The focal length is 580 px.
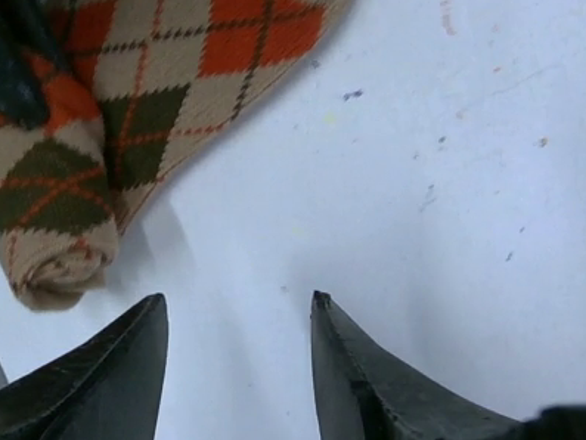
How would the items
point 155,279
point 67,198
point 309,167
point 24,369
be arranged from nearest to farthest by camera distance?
point 67,198 < point 309,167 < point 155,279 < point 24,369

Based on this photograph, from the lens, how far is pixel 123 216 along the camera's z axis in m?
0.209

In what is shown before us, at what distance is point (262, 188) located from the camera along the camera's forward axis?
0.212 meters

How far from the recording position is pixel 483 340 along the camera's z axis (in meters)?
0.214

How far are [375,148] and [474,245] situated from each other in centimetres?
4.9

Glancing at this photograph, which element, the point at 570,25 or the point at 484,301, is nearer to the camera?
the point at 570,25

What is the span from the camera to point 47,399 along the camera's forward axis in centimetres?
8.1

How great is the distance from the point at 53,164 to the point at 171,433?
130mm

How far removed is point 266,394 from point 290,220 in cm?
7.4

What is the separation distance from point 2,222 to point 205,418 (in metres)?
0.119

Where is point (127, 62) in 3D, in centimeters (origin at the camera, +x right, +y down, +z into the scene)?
(-5.5, -5.2, 19.0)

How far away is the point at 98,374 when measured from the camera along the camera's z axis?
0.299 ft

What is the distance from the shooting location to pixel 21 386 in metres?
0.086

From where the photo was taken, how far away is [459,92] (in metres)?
0.194

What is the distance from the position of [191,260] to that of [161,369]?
84 mm

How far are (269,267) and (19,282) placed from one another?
0.088m

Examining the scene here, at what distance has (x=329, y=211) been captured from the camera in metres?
0.211

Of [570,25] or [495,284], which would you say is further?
[495,284]

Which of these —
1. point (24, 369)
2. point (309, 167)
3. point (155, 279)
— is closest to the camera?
point (309, 167)

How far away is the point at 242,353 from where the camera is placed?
9.10 inches

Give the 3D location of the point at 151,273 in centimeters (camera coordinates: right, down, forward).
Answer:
(-5.7, 2.2, 22.8)

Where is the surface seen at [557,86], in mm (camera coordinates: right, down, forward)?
(83, -42, 189)
